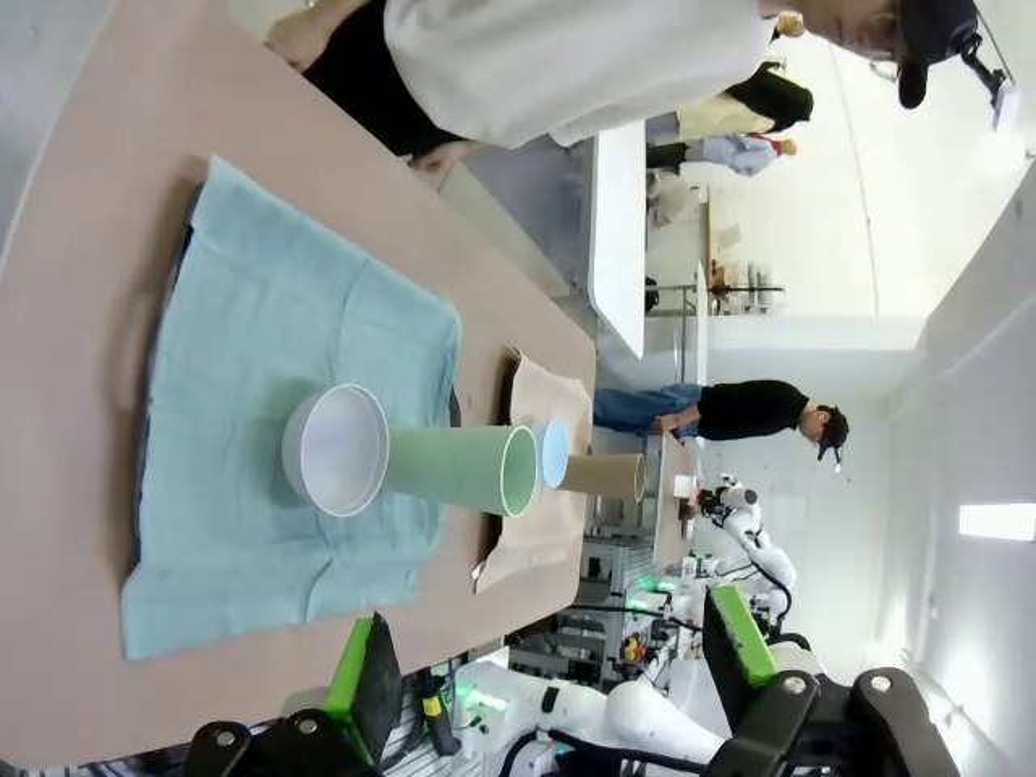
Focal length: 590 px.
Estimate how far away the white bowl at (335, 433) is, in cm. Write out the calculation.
Real size: about 11.9 cm
Edges: (335, 387), (335, 515)
Apparent size = 515 - 387 = 128 px
Distance = focal length * real size / apparent size = 590 * 11.9 / 128 = 54.9 cm
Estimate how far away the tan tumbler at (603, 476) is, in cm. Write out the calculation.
Real size: about 7.3 cm
Edges: (601, 495), (606, 455)
Apparent size = sqrt((606 - 601)^2 + (495 - 455)^2) = 40 px
Distance = focal length * real size / apparent size = 590 * 7.3 / 40 = 107.7 cm
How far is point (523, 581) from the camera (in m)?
1.142
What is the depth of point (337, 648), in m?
0.637
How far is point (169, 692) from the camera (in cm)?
39.1
